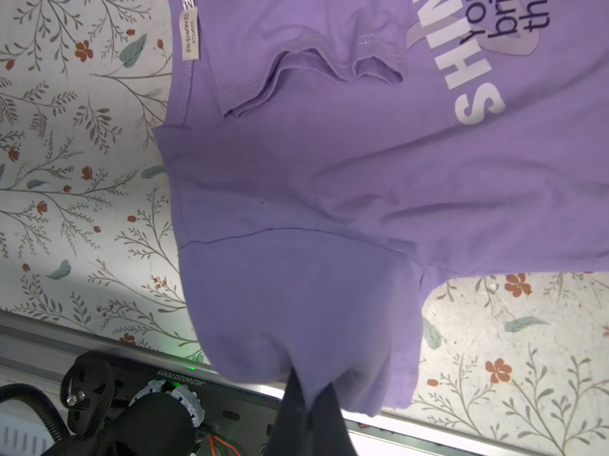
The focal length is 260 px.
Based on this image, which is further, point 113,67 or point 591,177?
point 113,67

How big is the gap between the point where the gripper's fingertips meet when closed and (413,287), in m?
0.132

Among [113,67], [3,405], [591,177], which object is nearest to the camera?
[591,177]

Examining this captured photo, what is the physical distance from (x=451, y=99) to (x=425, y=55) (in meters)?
0.038

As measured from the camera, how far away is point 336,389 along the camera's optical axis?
0.403ft

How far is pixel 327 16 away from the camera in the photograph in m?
0.207

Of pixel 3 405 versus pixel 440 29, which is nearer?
pixel 440 29

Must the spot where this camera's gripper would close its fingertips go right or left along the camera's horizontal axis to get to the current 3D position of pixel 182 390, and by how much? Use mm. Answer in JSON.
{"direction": "left", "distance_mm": 104}

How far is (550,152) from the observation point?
18.6 cm

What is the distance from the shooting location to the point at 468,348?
19.7cm

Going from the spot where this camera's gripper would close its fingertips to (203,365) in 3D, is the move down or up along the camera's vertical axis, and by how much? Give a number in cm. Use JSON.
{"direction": "down", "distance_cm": 6.3}

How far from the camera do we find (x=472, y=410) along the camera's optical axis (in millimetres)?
197

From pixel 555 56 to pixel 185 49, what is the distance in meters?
0.290

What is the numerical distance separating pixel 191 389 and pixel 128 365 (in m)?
0.065

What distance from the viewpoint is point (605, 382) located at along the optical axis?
0.184m

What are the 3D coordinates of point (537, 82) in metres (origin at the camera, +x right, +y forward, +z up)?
(0.172, 0.186, 0.101)

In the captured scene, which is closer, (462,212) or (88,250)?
(462,212)

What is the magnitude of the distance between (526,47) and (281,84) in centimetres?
18.5

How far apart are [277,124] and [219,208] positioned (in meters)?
0.081

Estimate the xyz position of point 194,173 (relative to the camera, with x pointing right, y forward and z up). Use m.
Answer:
(-0.094, 0.221, 0.044)

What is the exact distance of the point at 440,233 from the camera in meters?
0.191

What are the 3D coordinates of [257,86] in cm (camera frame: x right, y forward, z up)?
(-3.7, 20.5, 10.6)

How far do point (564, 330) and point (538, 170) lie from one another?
0.369 ft

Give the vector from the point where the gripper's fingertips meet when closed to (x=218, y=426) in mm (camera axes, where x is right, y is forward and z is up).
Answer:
(-74, 126, -108)

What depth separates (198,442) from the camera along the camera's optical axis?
0.712 ft

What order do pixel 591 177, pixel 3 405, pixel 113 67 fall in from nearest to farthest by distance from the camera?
pixel 591 177 → pixel 113 67 → pixel 3 405

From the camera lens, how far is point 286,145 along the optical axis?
0.690 ft
